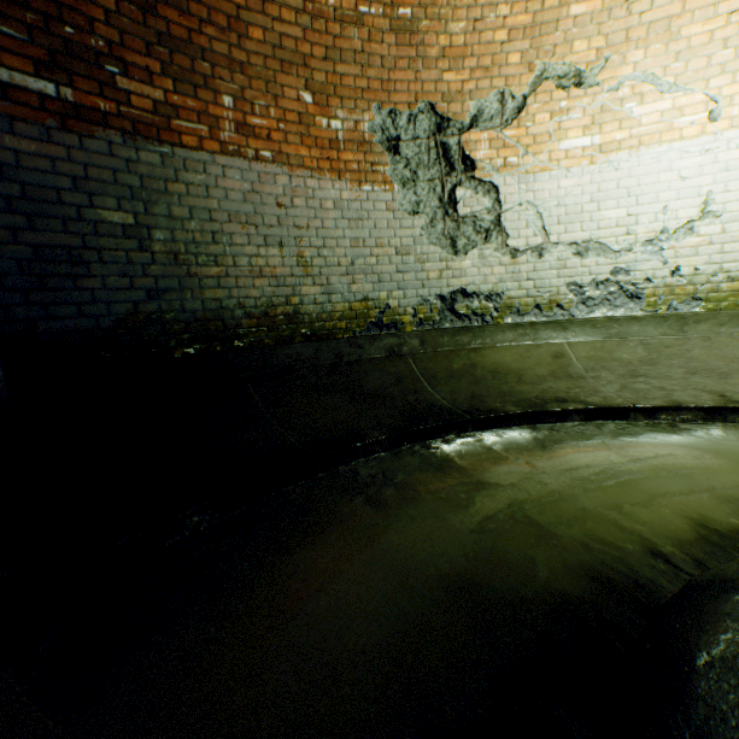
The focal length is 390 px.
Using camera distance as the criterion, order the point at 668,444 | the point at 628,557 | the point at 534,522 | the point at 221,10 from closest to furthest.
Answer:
the point at 628,557 < the point at 534,522 < the point at 668,444 < the point at 221,10

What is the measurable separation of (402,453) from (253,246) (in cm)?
231

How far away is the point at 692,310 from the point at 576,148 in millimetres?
2021

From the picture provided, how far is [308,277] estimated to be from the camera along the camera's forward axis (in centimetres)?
384

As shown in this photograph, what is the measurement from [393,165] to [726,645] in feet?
13.8

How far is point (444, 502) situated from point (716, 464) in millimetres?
1535

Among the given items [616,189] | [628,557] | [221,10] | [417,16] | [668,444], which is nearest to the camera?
[628,557]

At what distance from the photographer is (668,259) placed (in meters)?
3.86

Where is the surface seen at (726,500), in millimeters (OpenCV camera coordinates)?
(1616, 596, 1723)

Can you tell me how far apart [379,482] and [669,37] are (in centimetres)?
473

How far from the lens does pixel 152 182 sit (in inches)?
117

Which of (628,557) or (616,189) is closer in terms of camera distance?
(628,557)

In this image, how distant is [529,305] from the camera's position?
14.1ft

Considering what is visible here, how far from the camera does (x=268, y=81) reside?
3402 millimetres

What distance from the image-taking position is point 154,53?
288 cm

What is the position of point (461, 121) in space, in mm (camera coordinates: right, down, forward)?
(956, -2582, 4000)

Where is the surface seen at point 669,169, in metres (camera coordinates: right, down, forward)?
(2.93, -1.95, 3.72)

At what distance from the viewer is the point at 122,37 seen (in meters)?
2.72

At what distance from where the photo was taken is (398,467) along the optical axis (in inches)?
94.1

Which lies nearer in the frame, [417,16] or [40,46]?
[40,46]

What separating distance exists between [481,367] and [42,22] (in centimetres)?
412

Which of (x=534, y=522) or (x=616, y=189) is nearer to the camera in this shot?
(x=534, y=522)

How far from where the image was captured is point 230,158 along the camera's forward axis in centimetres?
333
